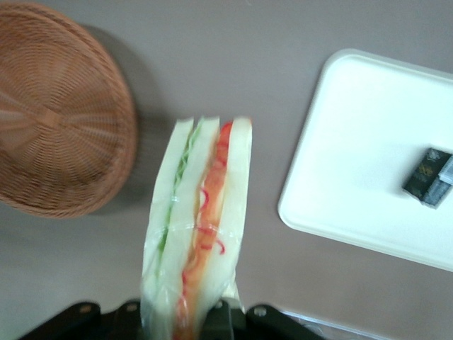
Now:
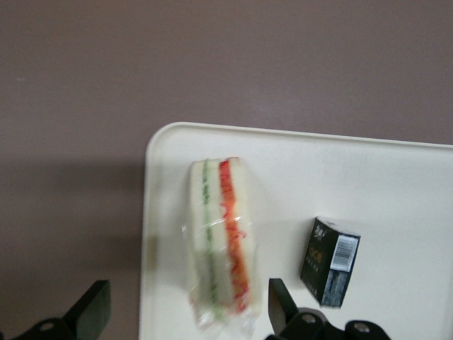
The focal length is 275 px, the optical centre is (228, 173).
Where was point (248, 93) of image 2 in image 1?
[411, 38]
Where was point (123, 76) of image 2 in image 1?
[319, 9]
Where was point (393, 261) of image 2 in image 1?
out of view
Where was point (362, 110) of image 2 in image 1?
out of view
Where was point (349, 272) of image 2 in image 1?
out of view
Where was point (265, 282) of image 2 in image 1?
[376, 185]
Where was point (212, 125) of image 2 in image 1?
[375, 59]
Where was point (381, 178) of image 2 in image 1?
out of view
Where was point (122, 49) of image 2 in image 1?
out of view
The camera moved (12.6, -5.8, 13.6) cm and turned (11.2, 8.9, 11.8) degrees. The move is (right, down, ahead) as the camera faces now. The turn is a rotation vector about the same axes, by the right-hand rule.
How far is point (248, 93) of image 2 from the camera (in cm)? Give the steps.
In image 1: (411, 38)
Lens distortion: small
Corrected for the turn = (411, 38) rotated by (-11.2, -8.9, -11.8) degrees = (323, 82)
Disparity in x = 323 - 248 = 75 px
Pixels from centre = 323 - 228 = 95 px
Depth = (focal length * move right - pixels from centre * move ahead) / disparity = (275 * 12.6 - 95 * 13.6) / 75 = (3465 - 1292) / 75 = 2173 / 75 = 29.0 cm
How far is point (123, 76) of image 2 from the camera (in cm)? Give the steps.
In image 1: (319, 9)
Lens distortion: small
Corrected for the turn = (319, 9) rotated by (-11.2, -8.9, -11.8) degrees = (242, 69)
Disparity in x = 242 - 123 = 119 px
Pixels from centre = 242 - 228 = 14 px
Depth = (focal length * move right - pixels from centre * move ahead) / disparity = (275 * 12.6 - 14 * 13.6) / 119 = (3465 - 190.4) / 119 = 3274.6 / 119 = 27.5 cm
